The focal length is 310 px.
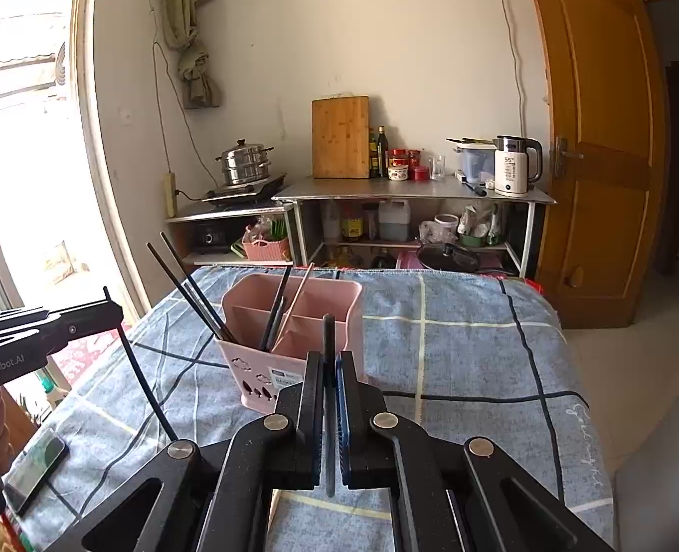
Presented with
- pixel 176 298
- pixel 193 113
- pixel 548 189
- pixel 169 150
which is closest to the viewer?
pixel 176 298

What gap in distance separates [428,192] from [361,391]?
1.221 meters

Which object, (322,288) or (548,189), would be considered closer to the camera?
(322,288)

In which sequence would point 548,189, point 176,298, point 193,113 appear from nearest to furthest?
point 176,298 → point 548,189 → point 193,113

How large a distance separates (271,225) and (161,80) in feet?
3.487

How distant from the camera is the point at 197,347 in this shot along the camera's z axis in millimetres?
459

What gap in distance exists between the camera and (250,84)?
1.479 metres

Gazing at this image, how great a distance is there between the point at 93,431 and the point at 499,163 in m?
1.419

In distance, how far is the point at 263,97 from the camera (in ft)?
4.947

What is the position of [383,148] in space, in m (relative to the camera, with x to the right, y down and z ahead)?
(0.228, -0.653, 1.478)

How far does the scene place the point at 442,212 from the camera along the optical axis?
5.218 ft

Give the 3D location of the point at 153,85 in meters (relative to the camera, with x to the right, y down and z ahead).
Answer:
(-0.960, -1.016, 1.158)

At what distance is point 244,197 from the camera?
1.355m

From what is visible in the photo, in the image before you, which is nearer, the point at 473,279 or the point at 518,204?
the point at 473,279

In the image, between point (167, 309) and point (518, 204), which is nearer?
point (167, 309)

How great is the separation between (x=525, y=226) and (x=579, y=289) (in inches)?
19.39

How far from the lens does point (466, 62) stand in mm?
1191

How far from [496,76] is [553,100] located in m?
0.415

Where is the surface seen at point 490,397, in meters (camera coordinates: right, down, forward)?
(0.187, 0.147, 0.323)

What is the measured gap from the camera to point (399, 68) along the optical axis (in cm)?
129.8

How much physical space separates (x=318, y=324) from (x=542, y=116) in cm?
169.1

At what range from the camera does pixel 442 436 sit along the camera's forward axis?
0.287 m

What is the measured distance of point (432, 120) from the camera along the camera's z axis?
1389 millimetres
